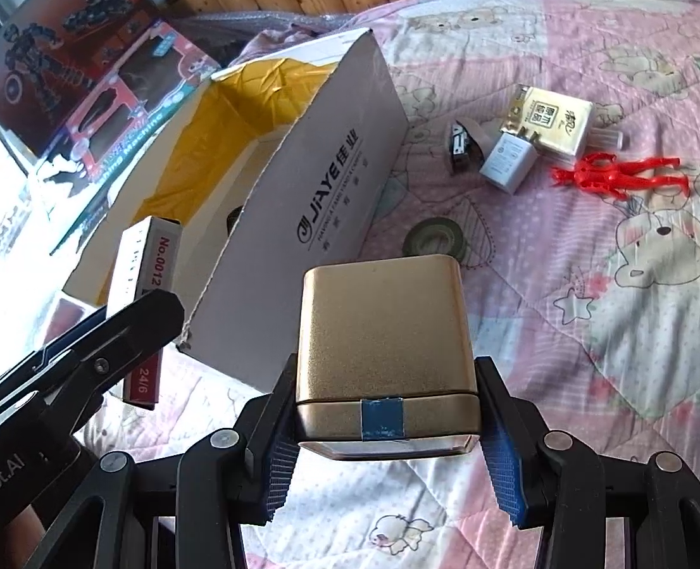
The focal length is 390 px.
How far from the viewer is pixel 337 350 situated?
10.2 cm

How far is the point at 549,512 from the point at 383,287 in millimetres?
72

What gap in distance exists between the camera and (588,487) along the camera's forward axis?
5.8 cm

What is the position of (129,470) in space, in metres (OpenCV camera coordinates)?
(-0.049, 0.041, 0.069)

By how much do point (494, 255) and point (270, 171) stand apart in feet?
0.552

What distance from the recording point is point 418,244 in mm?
301

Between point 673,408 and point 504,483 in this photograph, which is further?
point 673,408

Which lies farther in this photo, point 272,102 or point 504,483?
point 272,102

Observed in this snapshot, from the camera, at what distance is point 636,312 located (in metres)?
0.201

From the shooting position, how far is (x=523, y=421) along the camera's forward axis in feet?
0.274

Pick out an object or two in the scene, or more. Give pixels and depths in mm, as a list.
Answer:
- gold tin [383, 343]: 100 mm
- cream packet [556, 125]: 270 mm
- phone charger [510, 159]: 280 mm

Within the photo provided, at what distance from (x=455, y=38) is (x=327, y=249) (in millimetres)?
401

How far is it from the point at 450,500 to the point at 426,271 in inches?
6.53

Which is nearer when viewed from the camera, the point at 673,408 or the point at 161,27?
the point at 673,408

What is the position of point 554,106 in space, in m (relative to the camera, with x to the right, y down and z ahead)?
(0.171, -0.151, 0.272)

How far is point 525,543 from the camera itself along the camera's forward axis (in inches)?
6.58

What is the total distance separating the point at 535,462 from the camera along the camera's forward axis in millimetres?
70

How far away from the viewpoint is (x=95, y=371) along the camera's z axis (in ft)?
0.317
